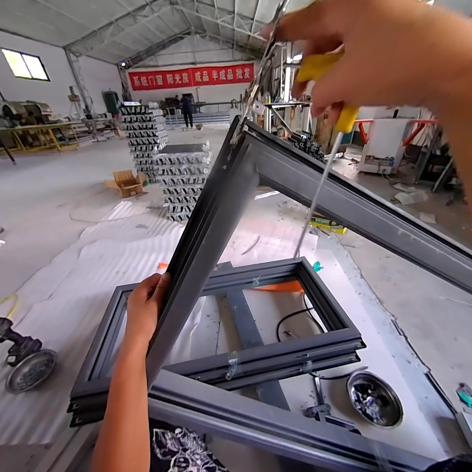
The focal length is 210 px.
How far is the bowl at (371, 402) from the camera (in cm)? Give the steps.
Edge pixels: (350, 375), (400, 424)
Actual size ≈ 27.6 cm
Size in pixels = √((400 - 350)² + (424 - 375)²) = 70 px
Depth = focal length × actual size / size in pixels = 210 × 27.6 / 70 = 82.8 cm
